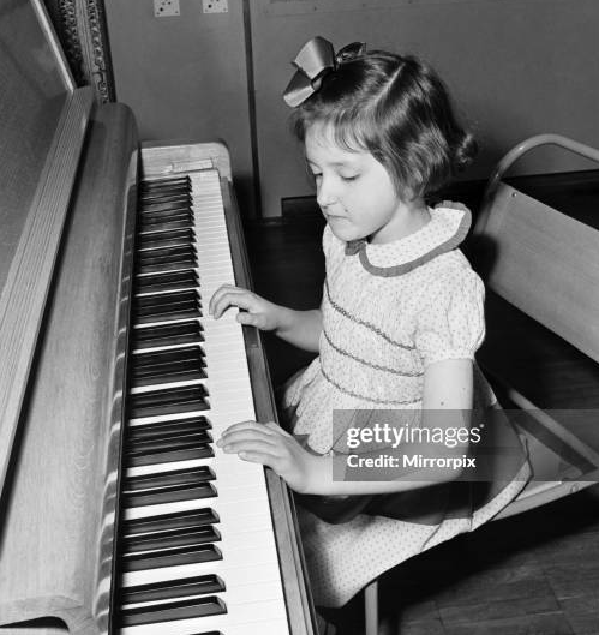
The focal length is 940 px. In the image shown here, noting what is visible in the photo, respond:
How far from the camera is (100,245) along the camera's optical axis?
57.3 inches

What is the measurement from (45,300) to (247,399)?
1.08ft

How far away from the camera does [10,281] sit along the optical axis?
3.94ft

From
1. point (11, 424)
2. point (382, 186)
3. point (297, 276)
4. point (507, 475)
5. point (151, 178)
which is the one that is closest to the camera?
point (11, 424)

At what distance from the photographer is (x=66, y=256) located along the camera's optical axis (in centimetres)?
142

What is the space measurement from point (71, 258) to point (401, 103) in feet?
1.81

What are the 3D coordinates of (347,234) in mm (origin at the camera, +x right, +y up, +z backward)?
(75, 129, -1460)

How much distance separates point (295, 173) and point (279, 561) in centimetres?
339

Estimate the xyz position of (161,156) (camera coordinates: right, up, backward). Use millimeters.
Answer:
(-324, 378, -2203)

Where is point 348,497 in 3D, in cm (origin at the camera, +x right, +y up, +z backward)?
(8, -30, -157)

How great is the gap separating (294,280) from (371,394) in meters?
2.31

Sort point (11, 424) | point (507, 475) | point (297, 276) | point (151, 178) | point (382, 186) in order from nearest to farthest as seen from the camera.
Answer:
point (11, 424)
point (382, 186)
point (507, 475)
point (151, 178)
point (297, 276)

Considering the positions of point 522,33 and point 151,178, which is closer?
point 151,178

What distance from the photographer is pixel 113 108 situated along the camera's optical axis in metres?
2.14

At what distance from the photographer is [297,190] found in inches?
172

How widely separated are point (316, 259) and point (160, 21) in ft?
3.95

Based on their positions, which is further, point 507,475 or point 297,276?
point 297,276

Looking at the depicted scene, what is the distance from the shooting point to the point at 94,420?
1048 mm

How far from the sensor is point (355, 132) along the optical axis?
140 centimetres

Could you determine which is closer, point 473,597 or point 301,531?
point 301,531

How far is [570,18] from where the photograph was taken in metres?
4.17

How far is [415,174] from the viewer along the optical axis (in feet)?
4.72

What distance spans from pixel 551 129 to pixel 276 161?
4.22 ft
